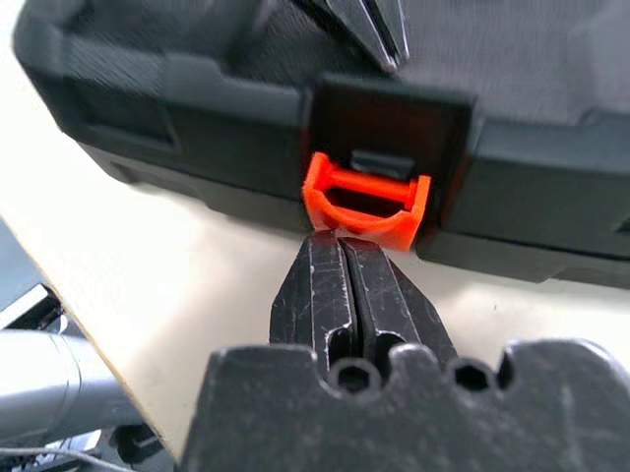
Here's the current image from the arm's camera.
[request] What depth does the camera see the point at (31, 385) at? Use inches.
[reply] about 11 in
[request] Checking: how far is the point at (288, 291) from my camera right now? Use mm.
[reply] about 71 mm
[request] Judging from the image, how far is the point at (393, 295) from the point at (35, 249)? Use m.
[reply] about 0.14 m
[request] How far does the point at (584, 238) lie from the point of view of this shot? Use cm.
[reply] about 9 cm
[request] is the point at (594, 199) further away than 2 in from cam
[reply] yes
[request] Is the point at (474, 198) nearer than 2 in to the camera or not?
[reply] no
